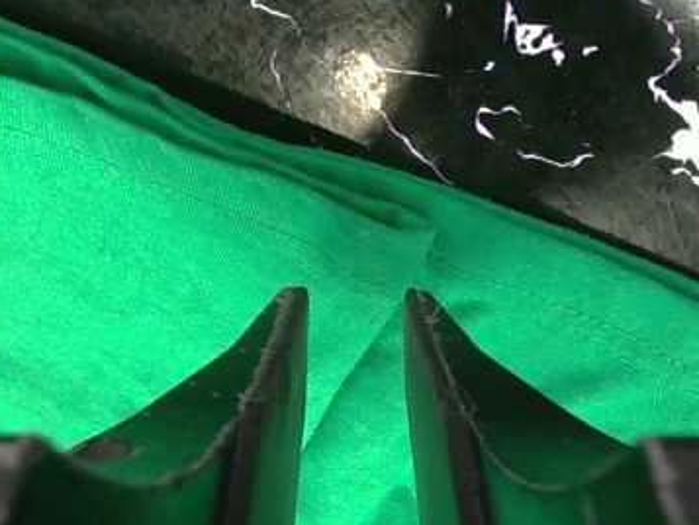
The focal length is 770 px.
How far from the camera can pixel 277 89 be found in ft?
0.497

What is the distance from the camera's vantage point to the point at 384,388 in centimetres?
18.3

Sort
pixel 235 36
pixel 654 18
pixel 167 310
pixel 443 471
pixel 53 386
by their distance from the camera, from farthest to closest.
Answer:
pixel 53 386, pixel 167 310, pixel 235 36, pixel 654 18, pixel 443 471

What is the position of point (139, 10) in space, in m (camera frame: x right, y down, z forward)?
(-0.042, -0.050, 0.150)

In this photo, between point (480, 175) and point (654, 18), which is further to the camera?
point (480, 175)

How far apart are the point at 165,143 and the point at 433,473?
8.8 centimetres

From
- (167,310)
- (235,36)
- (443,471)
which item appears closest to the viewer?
(443,471)

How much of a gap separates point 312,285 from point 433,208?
0.107ft

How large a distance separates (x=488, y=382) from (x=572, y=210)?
62 millimetres

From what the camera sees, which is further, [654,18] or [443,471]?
[654,18]

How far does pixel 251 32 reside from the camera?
14.6 centimetres

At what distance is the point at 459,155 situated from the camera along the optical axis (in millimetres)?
149

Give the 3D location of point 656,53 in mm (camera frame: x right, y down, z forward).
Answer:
(53, -36, 129)

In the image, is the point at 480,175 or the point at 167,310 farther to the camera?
the point at 167,310

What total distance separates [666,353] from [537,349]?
0.026 metres

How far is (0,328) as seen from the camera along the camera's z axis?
204 mm

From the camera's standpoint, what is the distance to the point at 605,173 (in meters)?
0.143

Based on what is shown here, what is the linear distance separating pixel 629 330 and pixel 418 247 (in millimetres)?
47

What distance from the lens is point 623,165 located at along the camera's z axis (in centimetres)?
14.1

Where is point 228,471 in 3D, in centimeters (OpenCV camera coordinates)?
(-1.1, 1.9, 7.2)

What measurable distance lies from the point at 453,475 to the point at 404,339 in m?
0.089

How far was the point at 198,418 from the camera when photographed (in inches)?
3.47

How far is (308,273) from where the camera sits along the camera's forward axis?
0.543 feet
